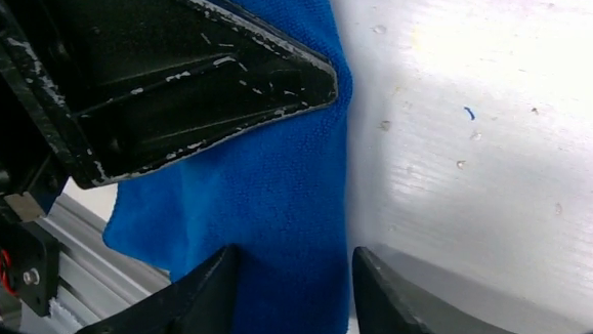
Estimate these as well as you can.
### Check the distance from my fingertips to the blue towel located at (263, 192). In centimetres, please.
2.6 centimetres.

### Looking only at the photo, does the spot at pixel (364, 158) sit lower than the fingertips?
No.

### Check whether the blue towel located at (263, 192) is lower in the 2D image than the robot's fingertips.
No.

